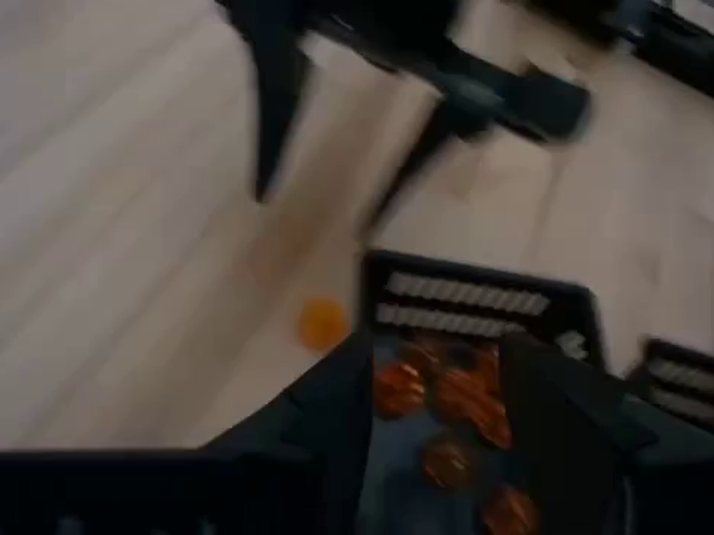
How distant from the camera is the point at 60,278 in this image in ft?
0.747

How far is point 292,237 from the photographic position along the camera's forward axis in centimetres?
26.2

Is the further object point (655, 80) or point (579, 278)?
point (655, 80)

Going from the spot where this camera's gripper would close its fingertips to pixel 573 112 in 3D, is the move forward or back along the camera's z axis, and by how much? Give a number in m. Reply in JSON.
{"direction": "forward", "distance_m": 0.075}

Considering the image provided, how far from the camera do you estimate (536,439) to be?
8.2 cm

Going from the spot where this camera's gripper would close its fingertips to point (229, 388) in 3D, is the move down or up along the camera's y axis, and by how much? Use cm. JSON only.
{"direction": "down", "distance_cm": 3.4}

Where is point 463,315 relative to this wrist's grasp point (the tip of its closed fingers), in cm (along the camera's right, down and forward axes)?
(3.2, 0.4, 12.4)

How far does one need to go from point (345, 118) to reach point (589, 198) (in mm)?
177

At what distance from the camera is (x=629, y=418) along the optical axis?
0.205 feet

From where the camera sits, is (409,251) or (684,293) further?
(684,293)

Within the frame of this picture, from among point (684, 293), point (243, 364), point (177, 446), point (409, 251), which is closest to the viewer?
point (177, 446)

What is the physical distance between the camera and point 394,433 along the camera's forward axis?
0.221m

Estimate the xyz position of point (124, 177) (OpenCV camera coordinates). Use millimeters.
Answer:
(-119, -46, 259)

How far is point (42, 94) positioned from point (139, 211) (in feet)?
0.298

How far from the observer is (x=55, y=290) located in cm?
22.5

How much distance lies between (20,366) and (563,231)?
0.969 ft

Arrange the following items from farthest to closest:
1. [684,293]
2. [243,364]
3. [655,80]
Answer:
[655,80]
[684,293]
[243,364]

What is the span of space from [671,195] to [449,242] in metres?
0.200

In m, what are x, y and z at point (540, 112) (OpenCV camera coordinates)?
(0.073, -0.062, 0.186)

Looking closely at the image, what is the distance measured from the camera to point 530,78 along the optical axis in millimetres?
191

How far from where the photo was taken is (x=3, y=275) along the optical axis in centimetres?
22.4

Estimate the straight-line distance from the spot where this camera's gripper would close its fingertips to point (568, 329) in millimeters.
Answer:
138

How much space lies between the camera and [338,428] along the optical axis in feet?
0.216

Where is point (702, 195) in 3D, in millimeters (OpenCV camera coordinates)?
(273, -57, 354)

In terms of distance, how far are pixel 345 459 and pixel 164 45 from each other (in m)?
0.313

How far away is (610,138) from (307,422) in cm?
38.3
